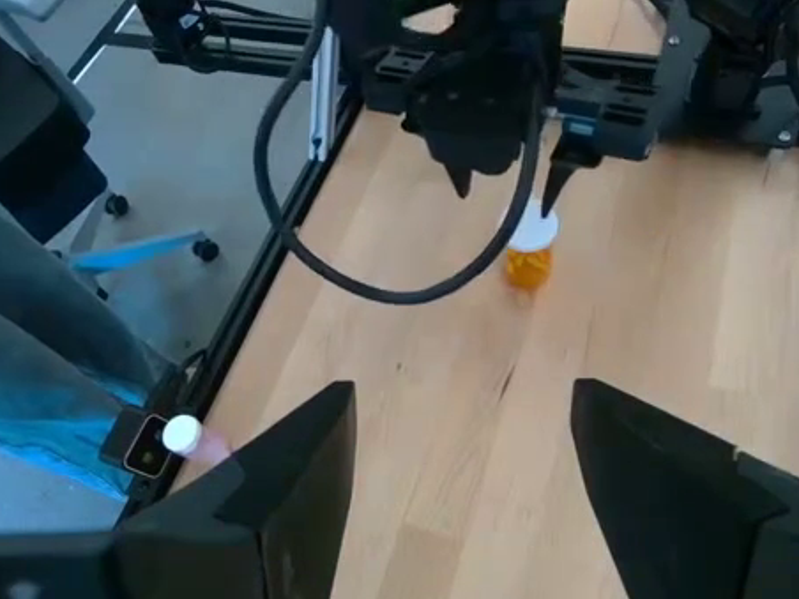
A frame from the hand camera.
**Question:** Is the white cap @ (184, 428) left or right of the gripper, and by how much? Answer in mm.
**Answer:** 184 millimeters left

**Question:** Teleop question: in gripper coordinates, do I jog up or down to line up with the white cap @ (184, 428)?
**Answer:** down

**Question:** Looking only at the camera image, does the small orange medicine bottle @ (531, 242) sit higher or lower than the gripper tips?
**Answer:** higher

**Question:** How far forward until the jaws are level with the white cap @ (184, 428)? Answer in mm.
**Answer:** 260 millimeters

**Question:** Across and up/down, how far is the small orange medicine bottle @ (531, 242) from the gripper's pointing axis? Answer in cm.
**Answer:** 7.1 centimeters right, 5.3 centimeters down

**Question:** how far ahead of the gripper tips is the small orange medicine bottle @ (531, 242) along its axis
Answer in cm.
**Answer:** 32.5 centimeters

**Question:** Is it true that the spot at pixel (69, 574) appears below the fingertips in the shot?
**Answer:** yes

